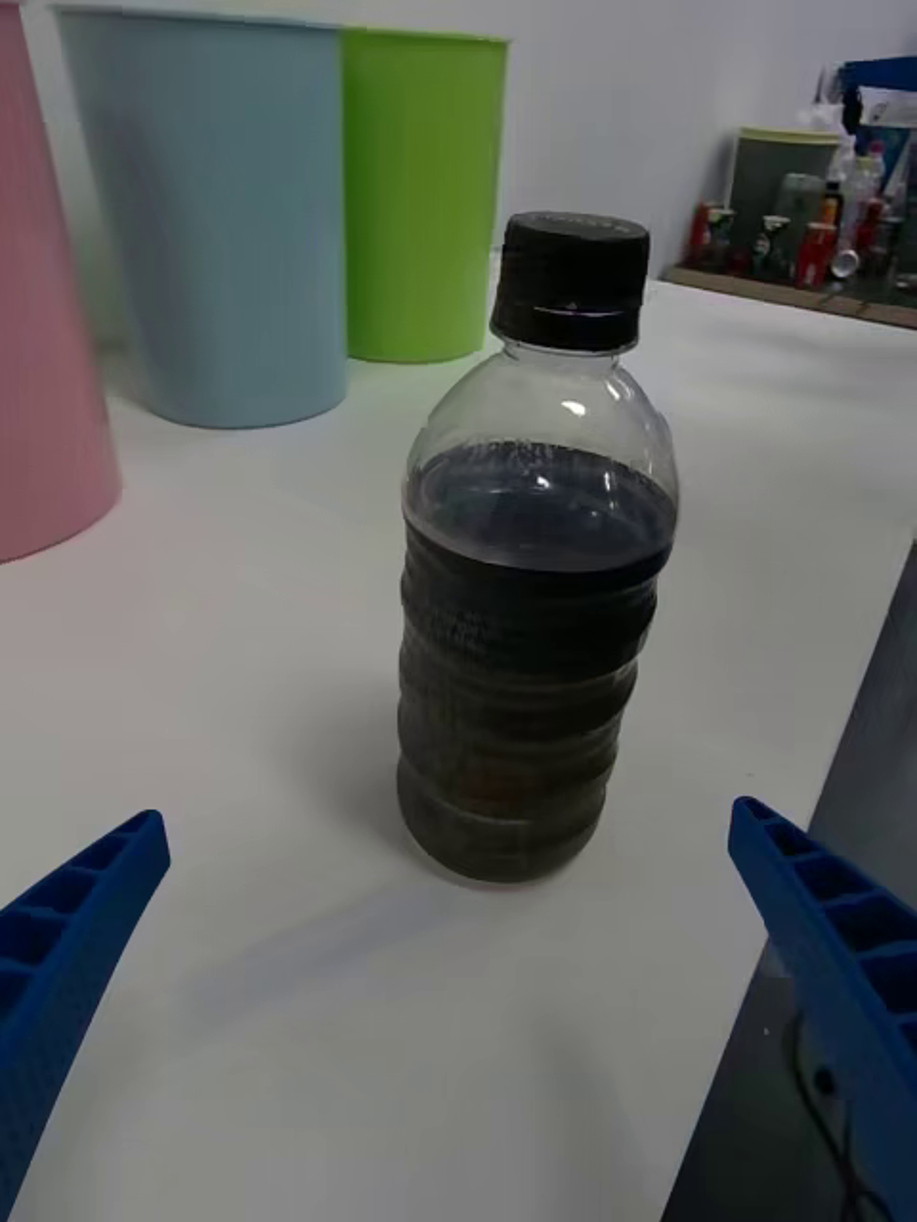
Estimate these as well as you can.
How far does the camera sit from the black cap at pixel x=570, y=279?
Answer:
14.5 cm
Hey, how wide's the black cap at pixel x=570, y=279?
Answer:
2.9 cm
